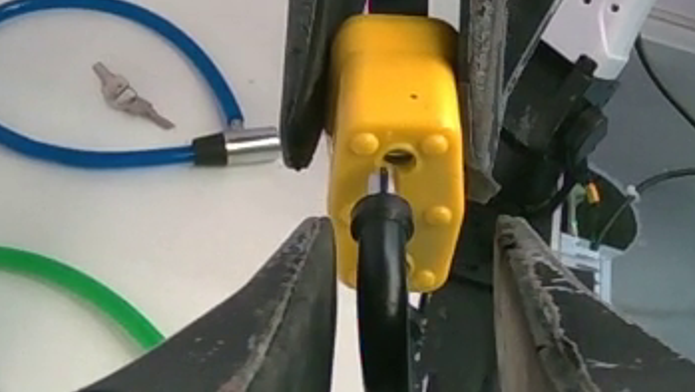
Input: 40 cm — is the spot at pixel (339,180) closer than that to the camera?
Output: Yes.
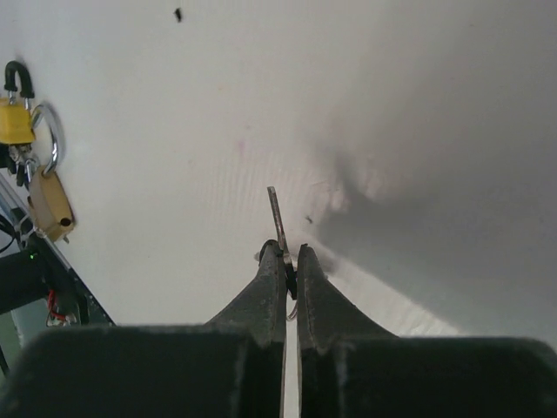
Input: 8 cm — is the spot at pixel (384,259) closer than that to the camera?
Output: No.
